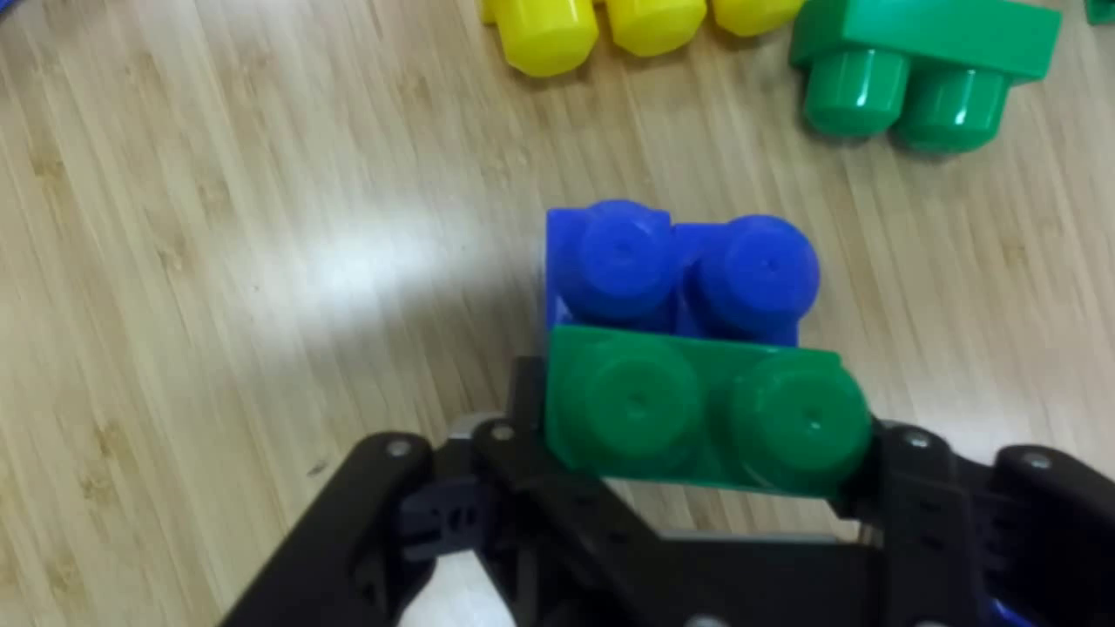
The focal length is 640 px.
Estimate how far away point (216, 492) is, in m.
0.189
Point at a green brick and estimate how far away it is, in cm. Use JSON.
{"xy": [675, 410], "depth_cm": 12.1}
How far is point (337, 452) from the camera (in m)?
0.192
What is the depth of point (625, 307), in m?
0.138
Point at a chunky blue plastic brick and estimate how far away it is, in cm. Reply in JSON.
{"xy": [718, 281], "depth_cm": 14.1}
